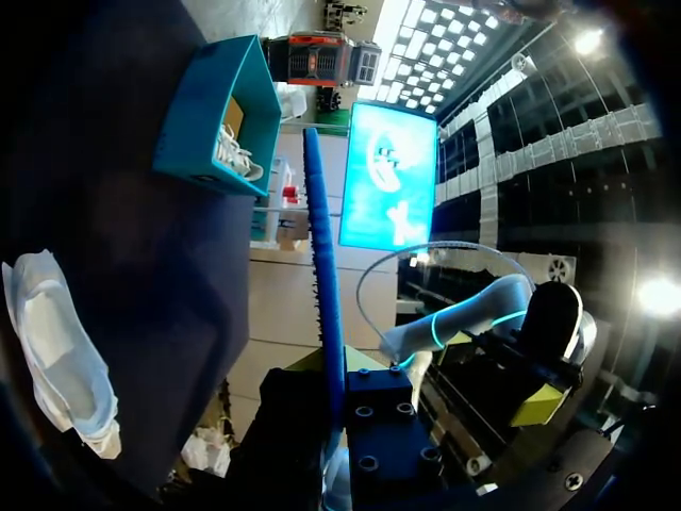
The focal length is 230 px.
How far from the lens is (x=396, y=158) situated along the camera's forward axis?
4.555 feet

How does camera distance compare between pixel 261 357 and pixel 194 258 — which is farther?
pixel 261 357

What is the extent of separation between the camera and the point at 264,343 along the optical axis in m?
2.14

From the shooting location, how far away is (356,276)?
2.28 m

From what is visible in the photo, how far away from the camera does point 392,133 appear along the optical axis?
4.423 ft

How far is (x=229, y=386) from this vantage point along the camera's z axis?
2157 mm

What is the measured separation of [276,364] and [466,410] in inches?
182.67

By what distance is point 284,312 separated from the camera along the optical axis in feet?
7.16

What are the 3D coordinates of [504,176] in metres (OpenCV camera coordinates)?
(3.651, -1.856, 3.677)

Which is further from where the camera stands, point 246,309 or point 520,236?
point 520,236

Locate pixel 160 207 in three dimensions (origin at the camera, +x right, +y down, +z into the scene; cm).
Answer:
(-34.0, -10.3, 32.2)

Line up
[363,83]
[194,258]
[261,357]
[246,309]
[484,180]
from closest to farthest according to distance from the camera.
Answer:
[194,258], [246,309], [261,357], [363,83], [484,180]

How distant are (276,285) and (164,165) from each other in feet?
6.59

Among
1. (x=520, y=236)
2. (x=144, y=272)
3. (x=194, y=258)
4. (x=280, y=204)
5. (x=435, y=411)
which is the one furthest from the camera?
(x=435, y=411)

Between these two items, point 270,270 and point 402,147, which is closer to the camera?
point 402,147

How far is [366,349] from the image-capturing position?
7.107 ft

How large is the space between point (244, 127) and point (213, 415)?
274.3 centimetres

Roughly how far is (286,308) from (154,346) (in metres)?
1.91

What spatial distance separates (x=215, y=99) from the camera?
26.0cm

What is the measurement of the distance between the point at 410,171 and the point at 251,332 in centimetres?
207.2

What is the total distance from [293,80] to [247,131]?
2679 millimetres

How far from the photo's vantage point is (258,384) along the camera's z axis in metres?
2.17

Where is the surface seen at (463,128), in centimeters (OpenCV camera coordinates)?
(355.7, -376.8, 485.5)
